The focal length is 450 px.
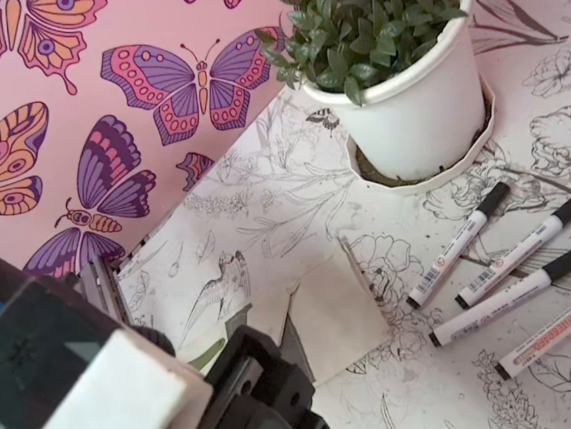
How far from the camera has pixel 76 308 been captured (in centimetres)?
9.9

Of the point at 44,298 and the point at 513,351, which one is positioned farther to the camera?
the point at 513,351

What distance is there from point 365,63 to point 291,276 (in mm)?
231

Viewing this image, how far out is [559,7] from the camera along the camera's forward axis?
1.679ft

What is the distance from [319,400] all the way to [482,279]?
0.179m

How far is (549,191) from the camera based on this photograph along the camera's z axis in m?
0.411

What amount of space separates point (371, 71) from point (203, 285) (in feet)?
1.115

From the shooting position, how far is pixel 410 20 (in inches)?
15.10

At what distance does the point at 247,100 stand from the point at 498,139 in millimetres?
442

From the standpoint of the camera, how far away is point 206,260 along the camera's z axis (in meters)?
0.617

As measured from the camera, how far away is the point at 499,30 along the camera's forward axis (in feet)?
1.786

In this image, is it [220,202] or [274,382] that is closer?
[274,382]

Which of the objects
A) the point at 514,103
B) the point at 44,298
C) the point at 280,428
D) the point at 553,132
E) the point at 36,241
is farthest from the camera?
the point at 36,241

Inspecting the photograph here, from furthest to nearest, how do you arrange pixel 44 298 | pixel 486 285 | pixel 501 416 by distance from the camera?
1. pixel 486 285
2. pixel 501 416
3. pixel 44 298

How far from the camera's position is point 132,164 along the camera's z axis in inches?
29.10

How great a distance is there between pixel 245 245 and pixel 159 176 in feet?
0.862

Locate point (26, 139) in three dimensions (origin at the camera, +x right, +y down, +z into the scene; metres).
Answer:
(-0.368, -0.099, 0.648)

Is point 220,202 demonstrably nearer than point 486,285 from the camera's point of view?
No

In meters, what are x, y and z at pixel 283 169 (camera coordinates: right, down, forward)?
(-0.003, -0.056, 0.628)

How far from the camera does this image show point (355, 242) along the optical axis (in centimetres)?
49.7

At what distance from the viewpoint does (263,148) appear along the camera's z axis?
678mm

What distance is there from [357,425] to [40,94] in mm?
571

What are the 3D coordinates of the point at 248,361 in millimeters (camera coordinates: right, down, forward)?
(-15, 54, 177)
